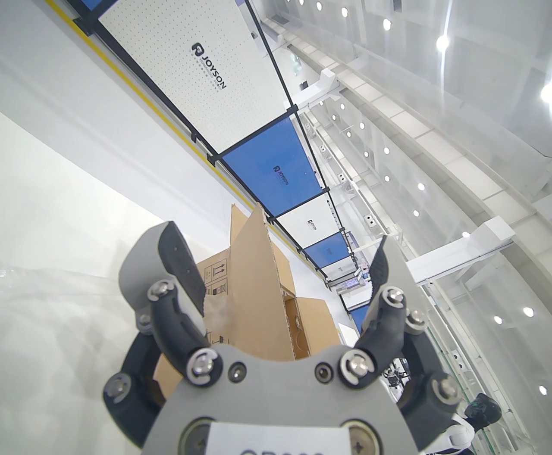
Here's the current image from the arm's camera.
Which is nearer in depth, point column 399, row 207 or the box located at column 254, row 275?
box located at column 254, row 275
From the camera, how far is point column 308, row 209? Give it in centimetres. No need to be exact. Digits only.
354
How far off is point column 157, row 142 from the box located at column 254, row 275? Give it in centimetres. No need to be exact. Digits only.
182
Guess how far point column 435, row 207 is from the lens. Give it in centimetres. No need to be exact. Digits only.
718
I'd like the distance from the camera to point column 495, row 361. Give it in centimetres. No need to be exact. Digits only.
632
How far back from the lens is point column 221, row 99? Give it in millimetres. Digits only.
1969
